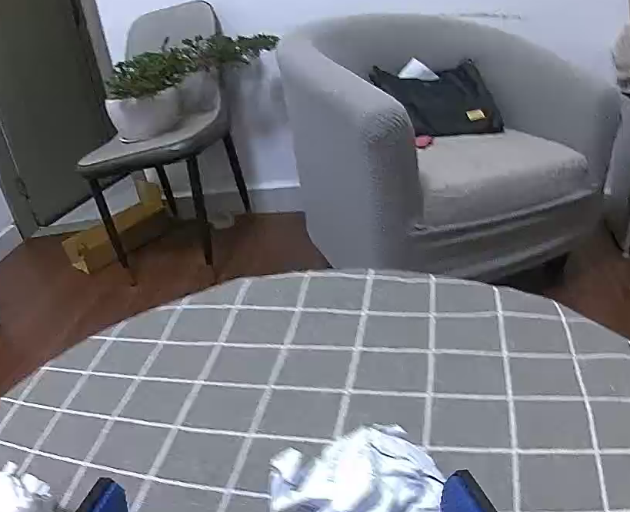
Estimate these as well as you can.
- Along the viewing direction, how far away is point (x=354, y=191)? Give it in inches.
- 34.3 in
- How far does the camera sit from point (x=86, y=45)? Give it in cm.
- 226.8 cm
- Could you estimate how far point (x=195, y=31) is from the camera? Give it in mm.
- 1380 mm
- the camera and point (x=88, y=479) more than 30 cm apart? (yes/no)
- no
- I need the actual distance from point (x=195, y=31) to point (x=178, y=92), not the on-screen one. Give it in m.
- 0.245 m
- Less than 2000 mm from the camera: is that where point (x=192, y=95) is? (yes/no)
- yes
